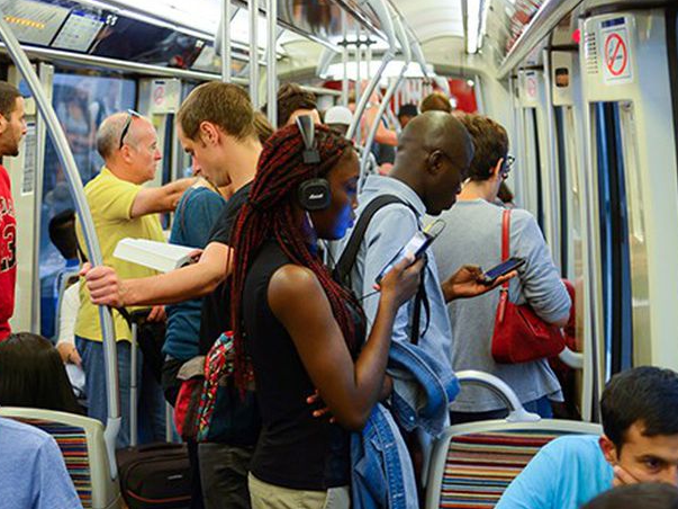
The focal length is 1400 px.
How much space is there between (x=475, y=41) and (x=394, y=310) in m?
11.6

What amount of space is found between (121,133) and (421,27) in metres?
9.24

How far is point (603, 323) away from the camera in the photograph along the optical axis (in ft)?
17.9

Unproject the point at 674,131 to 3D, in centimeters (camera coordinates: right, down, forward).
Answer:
(109, -40, 471)

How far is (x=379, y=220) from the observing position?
371cm

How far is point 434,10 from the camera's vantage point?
12.1m

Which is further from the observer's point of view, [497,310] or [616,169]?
[616,169]

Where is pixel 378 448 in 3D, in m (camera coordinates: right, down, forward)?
(0.09, 0.44, 3.17)

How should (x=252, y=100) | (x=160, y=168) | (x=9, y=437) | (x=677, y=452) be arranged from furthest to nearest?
(x=160, y=168) → (x=252, y=100) → (x=9, y=437) → (x=677, y=452)

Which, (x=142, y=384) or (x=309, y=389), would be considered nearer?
(x=309, y=389)

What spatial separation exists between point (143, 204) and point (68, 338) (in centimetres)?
67

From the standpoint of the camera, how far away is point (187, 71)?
1004 centimetres

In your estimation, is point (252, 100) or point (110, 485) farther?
point (252, 100)

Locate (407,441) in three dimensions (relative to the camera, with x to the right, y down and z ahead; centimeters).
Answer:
(17, 47, 355)

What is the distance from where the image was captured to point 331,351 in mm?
2981

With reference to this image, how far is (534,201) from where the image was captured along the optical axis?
39.0ft

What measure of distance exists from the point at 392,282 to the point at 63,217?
168 inches

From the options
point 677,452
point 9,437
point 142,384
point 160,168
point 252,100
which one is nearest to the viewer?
point 677,452

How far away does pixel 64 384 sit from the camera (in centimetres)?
392

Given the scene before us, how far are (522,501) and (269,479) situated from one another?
696 mm

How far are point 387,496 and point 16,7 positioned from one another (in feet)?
11.8

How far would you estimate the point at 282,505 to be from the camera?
10.4 ft

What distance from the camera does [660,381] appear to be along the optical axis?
8.54ft
